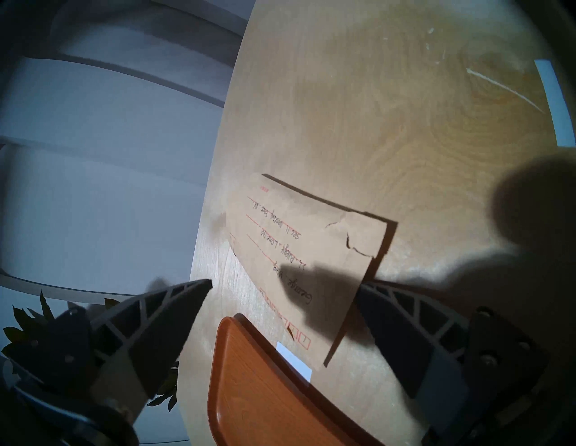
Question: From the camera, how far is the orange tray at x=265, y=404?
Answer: 16.8 centimeters

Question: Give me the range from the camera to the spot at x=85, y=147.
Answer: 96.8 centimeters

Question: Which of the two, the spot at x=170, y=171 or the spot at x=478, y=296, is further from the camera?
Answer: The spot at x=170, y=171

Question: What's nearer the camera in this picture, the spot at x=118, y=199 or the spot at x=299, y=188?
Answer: The spot at x=299, y=188

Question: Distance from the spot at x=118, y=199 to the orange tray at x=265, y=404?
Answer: 144.8 centimeters

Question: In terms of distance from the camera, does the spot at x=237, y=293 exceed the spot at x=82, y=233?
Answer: No

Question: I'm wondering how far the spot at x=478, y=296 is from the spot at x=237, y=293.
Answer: 22.8 centimeters

